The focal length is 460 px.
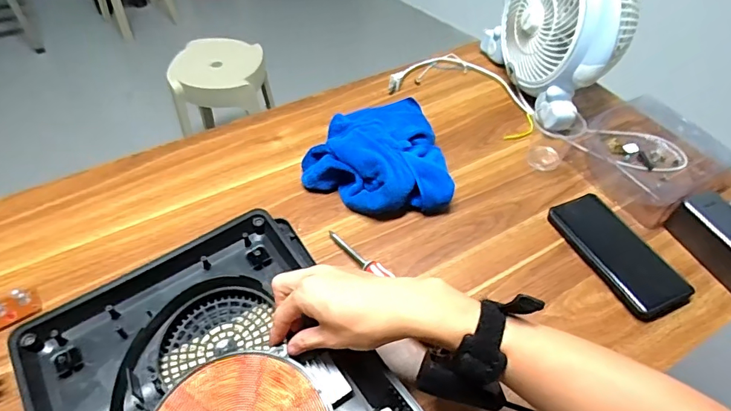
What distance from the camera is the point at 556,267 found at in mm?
560

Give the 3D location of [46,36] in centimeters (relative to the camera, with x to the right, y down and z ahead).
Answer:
(-151.8, -80.4, 218.1)

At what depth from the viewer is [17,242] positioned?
56.2 cm

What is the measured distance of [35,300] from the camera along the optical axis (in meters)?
0.52

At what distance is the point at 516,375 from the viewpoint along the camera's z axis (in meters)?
0.34

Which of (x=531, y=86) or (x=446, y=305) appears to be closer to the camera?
(x=446, y=305)

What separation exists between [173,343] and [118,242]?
177 millimetres

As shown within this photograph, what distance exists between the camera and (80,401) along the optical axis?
1.368ft

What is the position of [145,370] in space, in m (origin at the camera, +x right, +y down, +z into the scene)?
(-0.209, 0.156, 0.434)

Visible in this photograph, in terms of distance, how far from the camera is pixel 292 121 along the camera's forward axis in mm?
727

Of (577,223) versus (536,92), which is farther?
(536,92)

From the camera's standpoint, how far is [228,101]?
132.7cm

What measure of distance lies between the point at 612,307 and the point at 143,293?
1.689 ft

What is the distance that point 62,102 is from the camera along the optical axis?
2.31m

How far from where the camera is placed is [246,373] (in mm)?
410

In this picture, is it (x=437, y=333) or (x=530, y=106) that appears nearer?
(x=437, y=333)

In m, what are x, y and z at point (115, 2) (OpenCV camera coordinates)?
(-1.209, -0.981, 2.215)

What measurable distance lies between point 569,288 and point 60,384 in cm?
54.3

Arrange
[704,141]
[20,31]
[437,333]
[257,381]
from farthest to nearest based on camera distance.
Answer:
[20,31]
[704,141]
[257,381]
[437,333]

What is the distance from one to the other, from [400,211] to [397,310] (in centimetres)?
25.1

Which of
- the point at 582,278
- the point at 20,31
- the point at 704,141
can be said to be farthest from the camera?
the point at 20,31

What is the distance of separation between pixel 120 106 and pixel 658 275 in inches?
104.23

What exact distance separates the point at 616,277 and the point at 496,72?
44.8cm
